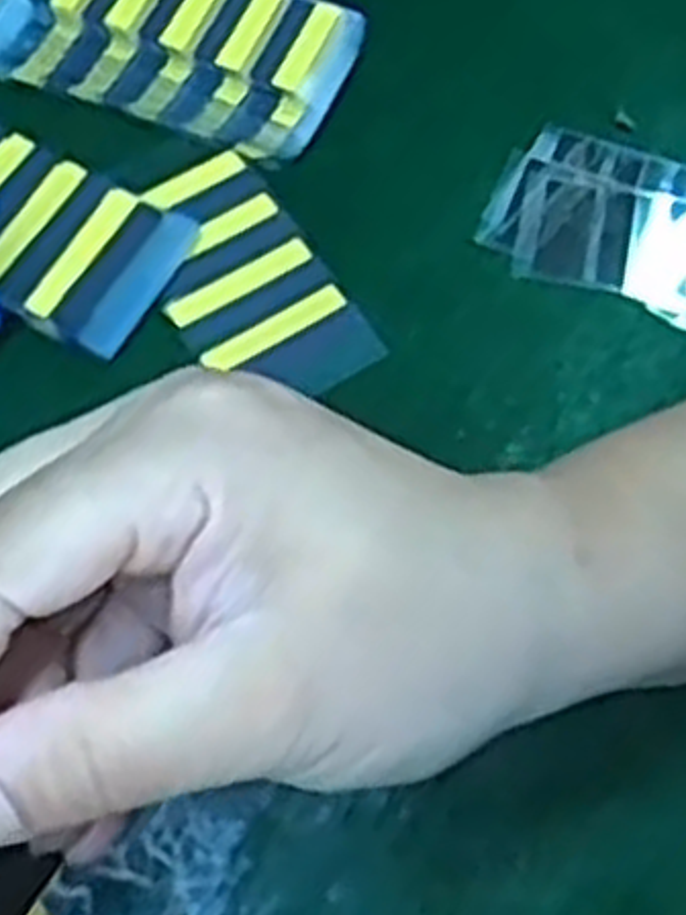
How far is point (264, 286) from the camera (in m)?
0.38
